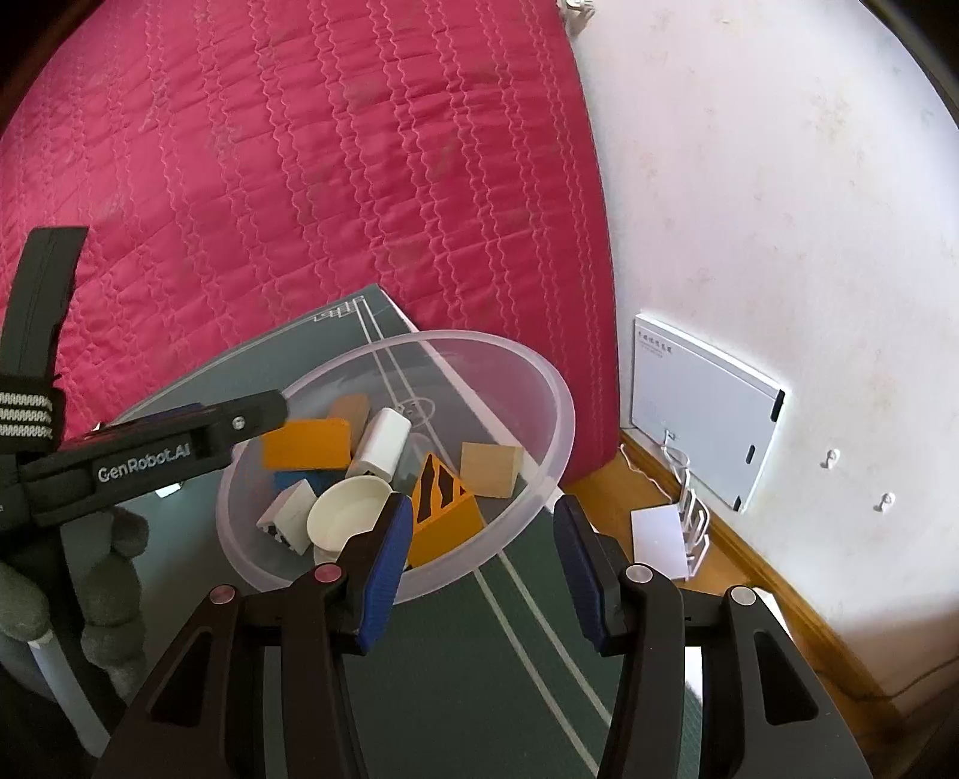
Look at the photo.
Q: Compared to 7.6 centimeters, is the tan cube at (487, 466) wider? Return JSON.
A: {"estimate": false}
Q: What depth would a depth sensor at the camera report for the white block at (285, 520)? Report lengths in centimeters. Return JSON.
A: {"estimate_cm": 16}
